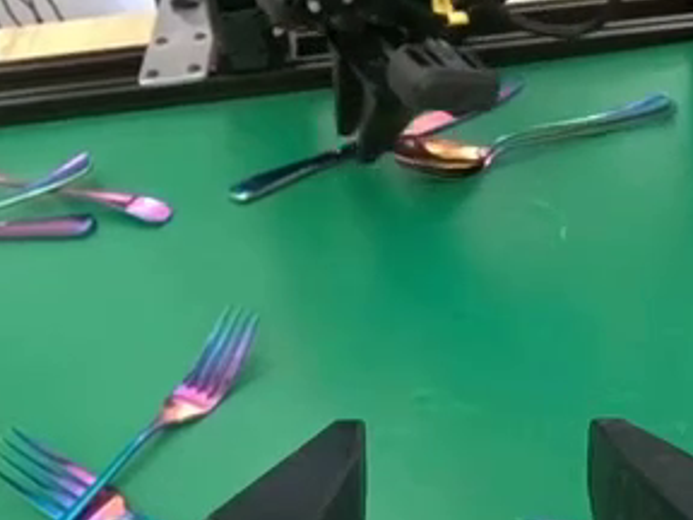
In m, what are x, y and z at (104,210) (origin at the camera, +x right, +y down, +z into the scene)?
(-0.154, -0.031, 0.522)

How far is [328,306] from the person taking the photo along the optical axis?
0.425 metres

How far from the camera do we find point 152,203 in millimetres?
509

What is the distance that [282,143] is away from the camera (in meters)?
0.554

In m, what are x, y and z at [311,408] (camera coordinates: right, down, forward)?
(-0.016, 0.071, 0.375)

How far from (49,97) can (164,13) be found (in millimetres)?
129

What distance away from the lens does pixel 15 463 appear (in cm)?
37.4

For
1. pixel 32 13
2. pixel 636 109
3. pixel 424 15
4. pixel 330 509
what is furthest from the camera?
pixel 32 13

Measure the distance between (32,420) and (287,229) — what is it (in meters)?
0.177

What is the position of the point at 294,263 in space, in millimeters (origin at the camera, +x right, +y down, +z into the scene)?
(-29, 3, 457)

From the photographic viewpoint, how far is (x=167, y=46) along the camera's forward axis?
2.100 feet

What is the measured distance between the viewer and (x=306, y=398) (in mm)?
380

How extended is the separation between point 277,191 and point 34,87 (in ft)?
0.808

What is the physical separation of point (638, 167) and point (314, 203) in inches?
8.09

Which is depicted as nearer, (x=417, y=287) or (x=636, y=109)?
(x=417, y=287)

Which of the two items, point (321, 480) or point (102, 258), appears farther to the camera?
point (102, 258)

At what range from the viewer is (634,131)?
0.511 m

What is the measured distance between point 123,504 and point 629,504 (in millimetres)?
302

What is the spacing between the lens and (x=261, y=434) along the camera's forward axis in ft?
1.206

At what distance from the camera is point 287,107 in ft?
1.934

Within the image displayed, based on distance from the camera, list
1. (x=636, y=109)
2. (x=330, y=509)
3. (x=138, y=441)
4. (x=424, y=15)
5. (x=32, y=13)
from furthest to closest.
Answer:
(x=32, y=13), (x=636, y=109), (x=424, y=15), (x=138, y=441), (x=330, y=509)

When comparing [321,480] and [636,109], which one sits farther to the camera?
[636,109]

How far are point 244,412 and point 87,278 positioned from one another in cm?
15.1
